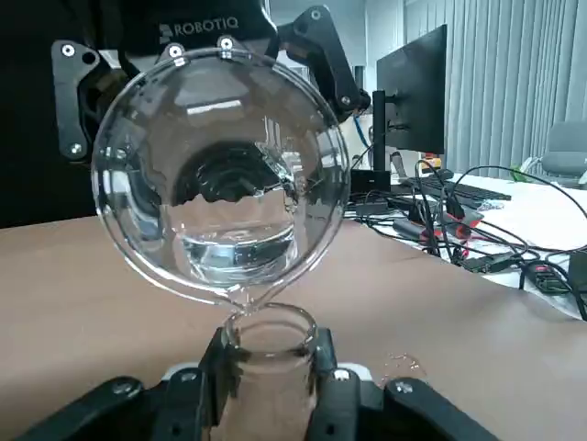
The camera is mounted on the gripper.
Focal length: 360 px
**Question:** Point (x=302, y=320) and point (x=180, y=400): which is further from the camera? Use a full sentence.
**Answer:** Comparing how far point (x=302, y=320) and point (x=180, y=400) are from the camera, the farther is point (x=302, y=320).

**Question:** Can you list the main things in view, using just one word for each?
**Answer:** Grippers, containers, liquid, table, monitor, keyboard, cables, blinds, chair

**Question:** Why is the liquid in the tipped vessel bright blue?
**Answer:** The liquid isn't blue; it is clear and colourless.

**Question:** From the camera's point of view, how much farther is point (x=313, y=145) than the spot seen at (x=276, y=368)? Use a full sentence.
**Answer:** The depth of point (x=313, y=145) minus the depth of the spot seen at (x=276, y=368) comes out to 1.8 in.

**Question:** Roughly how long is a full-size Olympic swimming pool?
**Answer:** 50 metres

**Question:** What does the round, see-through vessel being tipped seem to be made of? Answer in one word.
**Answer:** Glass

